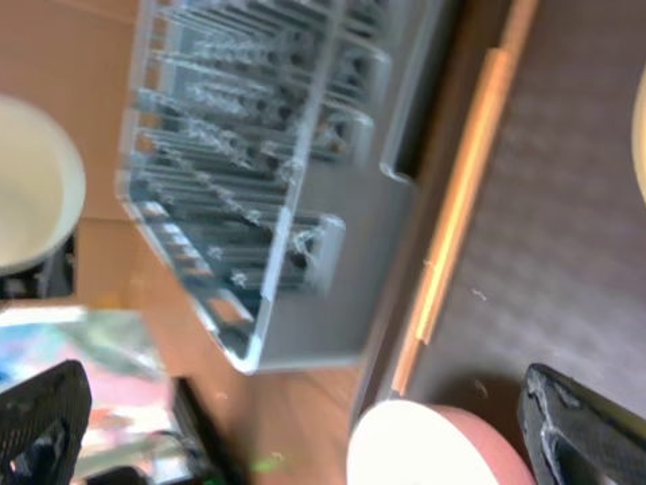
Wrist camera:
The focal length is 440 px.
How far apart, point to point, are the point at (35, 39) and the point at (400, 381)? Give it in cm. 78.1
When you look at this picture and think about how far things are from the camera, which would you say is nearer, the point at (35, 39) or the point at (400, 381)? point at (400, 381)
Which one is closer to the lens, the point at (594, 185) or the point at (454, 361), in this image? point at (594, 185)
Which has the lower depth value, the point at (140, 286) or the point at (347, 253)? point at (347, 253)
Distance between the point at (454, 361) and the point at (88, 337) please
Give it in cm. 95.0
distance from camera to the point at (88, 337)? Give it in cm. 98.5
